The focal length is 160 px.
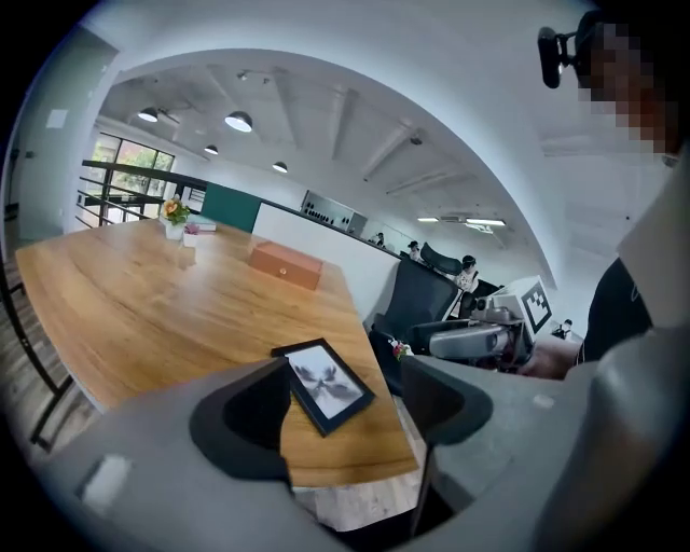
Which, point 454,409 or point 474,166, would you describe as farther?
point 474,166

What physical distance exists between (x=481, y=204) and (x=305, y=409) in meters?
5.191

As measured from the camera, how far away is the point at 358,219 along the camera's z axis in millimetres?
6338

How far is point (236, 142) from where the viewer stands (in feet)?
13.684

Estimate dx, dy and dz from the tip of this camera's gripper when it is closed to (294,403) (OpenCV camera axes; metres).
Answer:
(-0.079, 0.118, 0.072)

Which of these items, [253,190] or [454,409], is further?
[253,190]

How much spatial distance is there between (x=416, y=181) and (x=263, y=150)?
5.311 m

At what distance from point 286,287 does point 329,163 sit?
628.8 centimetres

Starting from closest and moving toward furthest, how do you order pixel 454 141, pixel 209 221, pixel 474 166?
pixel 209 221 → pixel 454 141 → pixel 474 166

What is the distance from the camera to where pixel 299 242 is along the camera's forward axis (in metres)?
0.981

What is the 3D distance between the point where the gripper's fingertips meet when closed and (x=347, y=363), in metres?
0.225

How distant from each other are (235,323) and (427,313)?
117.9 centimetres

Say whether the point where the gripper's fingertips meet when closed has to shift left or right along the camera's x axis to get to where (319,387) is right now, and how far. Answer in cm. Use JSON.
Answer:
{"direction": "left", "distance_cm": 4.9}

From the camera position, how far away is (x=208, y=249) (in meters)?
0.469

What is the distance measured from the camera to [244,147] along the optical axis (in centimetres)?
433.4

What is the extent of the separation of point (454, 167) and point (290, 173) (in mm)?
5218

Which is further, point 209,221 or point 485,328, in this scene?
point 209,221

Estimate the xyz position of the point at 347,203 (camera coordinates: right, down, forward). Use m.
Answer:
(0.021, -2.814, 5.833)

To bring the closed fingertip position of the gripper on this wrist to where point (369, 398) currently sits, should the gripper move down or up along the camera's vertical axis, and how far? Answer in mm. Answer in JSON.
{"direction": "down", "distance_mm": 141}

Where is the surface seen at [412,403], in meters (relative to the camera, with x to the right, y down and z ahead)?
(0.034, 0.065, 0.068)

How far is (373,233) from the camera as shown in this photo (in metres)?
6.260

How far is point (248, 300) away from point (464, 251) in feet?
19.546

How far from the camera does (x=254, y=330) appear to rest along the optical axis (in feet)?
0.903

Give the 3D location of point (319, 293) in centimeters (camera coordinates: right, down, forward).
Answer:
(-9.5, 5.7, 55.5)

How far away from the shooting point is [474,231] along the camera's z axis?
4388 millimetres

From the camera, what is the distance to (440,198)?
4.361 metres

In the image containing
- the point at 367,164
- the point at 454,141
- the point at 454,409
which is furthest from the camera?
the point at 367,164
